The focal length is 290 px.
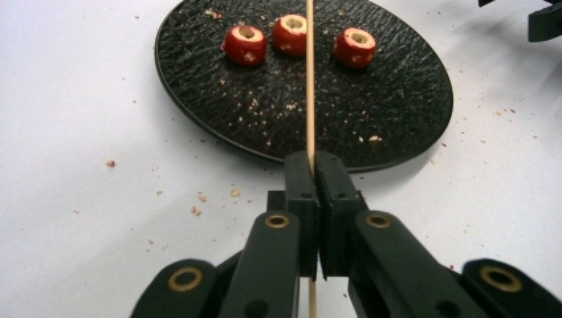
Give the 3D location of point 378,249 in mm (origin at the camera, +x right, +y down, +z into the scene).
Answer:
(21, 19, 60)

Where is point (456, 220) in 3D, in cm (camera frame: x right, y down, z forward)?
(10.4, 3.6, 16.7)

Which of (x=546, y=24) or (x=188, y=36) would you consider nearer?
(x=188, y=36)

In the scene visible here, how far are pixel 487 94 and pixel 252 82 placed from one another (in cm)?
20.5

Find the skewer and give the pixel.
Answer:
[309,80]

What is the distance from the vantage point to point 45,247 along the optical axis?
0.126m

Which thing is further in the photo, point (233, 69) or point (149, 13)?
point (149, 13)

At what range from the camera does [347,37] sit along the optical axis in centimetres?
21.1

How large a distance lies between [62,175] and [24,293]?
0.056m

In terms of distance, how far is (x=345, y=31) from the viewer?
21.5cm

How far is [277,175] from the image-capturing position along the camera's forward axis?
0.167m

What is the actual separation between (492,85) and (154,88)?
28.3cm

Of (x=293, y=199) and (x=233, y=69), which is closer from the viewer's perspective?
(x=293, y=199)

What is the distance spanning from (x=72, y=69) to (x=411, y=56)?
24.9 cm

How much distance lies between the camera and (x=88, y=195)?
0.468 ft

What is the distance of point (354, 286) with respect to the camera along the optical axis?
0.074m

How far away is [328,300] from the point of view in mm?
130

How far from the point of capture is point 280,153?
0.490ft
